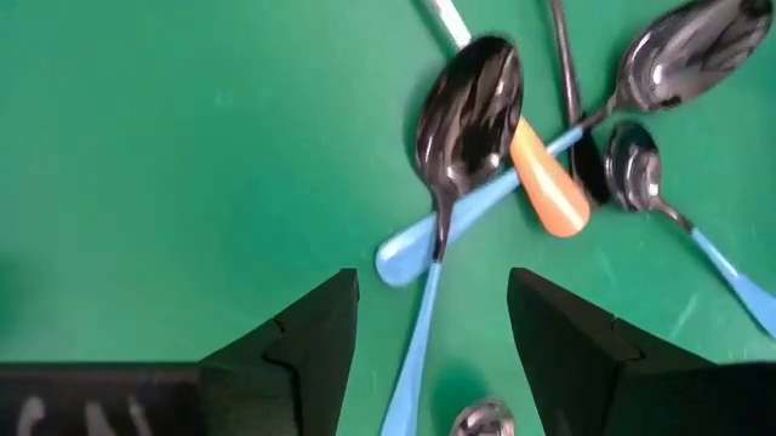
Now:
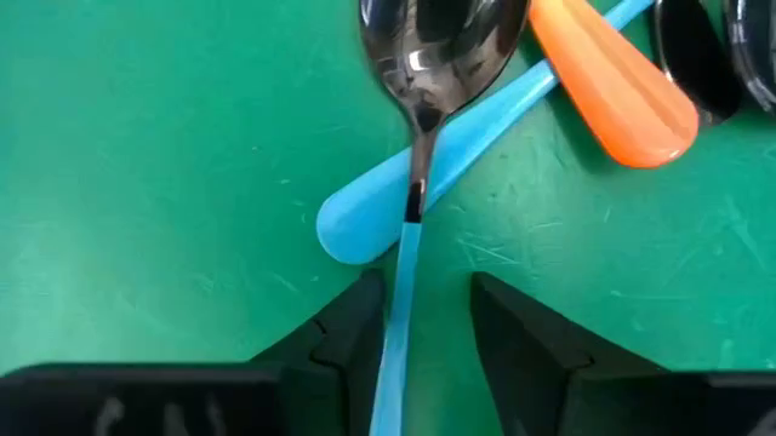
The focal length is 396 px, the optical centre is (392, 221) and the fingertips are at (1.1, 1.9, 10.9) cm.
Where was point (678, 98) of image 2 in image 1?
[582, 202]
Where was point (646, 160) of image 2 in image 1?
[565, 232]
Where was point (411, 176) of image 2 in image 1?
[437, 231]
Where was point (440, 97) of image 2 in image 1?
[456, 185]
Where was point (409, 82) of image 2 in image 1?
[442, 173]
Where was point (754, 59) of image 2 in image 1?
[617, 182]
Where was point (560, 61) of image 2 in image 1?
[523, 172]
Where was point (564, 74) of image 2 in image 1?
[524, 179]
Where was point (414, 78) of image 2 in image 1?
[445, 170]
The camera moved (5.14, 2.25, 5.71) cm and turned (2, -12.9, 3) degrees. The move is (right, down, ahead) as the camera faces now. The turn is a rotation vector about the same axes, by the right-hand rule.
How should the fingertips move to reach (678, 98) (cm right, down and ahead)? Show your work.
In image 1: (582, 202)
Lens distortion: small
Corrected for the turn = (582, 202) rotated by (-2, 12.9, -3) degrees = (706, 200)
Parallax in y = 200 − 98 = 102 px
Pixels from centre = 200 − 221 = -21 px
Depth = (focal length × move down − pixels from centre × move ahead) / parallax = (396 × 2.25 − (-21) × 5.71) / 102 = (891 − (-119.91)) / 102 = 1010.91 / 102 = 9.9 cm
Right of the camera ≈ 7.3 cm
Down from the camera ≈ -3.1 cm
Offset = (right, down, depth) − fingertips = (7.3, -3.1, 9.9) − (1.1, 1.9, 10.9) = (6.2, -5.0, -1.0) cm
Is that point where the fingertips would close? no
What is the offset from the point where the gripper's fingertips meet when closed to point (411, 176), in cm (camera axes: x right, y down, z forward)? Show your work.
In image 1: (437, 231)
Lens distortion: small
Corrected for the turn = (437, 231) rotated by (-2, 12.9, -3) degrees = (532, 241)
Parallax in x = 532 − 411 = 121 px
Pixels from centre = 532 − 392 = 140 px
Depth = (focal length × move right − pixels from centre × move ahead) / parallax = (396 × 5.14 − 140 × 5.71) / 121 = (2035.44 − 799.4) / 121 = 1236.04 / 121 = 10.2 cm
Right of the camera = (x − centre x) × depth / focal length = (411 − 392) × 10.2 / 396 = 0.5 cm
Down from the camera = (y − centre y) × depth / focal length = (176 − 221) × 10.2 / 396 = -1.2 cm
Offset = (right, down, depth) − fingertips = (0.5, -1.2, 10.2) − (1.1, 1.9, 10.9) = (-0.6, -3.1, -0.7) cm
Is that point where the fingertips would close? no
